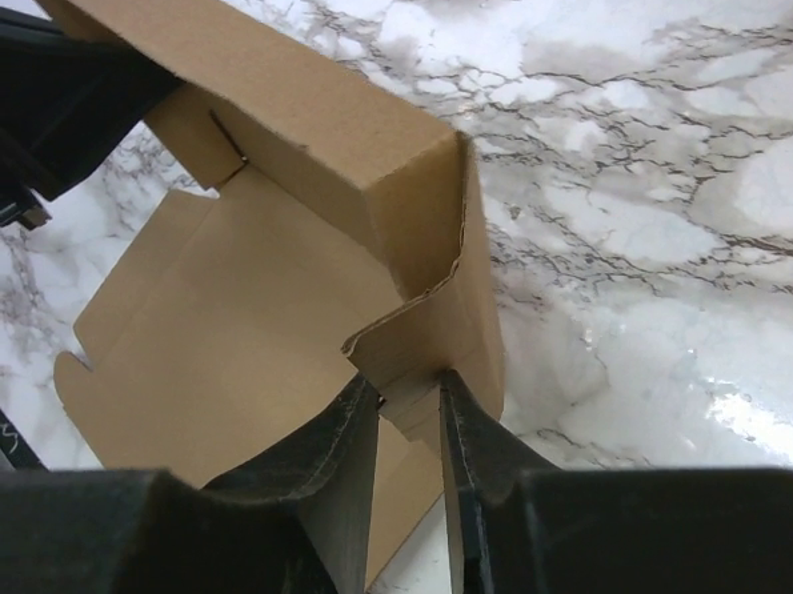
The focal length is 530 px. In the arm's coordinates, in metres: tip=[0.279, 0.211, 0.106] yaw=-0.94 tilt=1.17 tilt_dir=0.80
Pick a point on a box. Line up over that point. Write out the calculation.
Box: at (336, 260)
Spot straight below the gripper: (408, 382)
Error right in the image ~ -0.080 m
Error up in the image ~ 0.079 m
Image right, in the arm's axes = (cos(yaw), sin(yaw)) = (cos(-0.94), sin(-0.94)) = (0.590, -0.808)
Image up, in the arm's axes = (-sin(yaw), cos(yaw)) = (0.808, 0.590)
Move = error right * image right + error up * image up = -0.080 * (0.590, -0.808) + 0.079 * (0.808, 0.590) = (0.017, 0.111) m
Goal = tip + move = (0.279, 0.211) + (0.017, 0.111) = (0.296, 0.322) m
Length of the move = sqrt(0.017**2 + 0.111**2) = 0.112 m
Lined up before moving (within 0.02 m)? 0.112 >= 0.02, so no
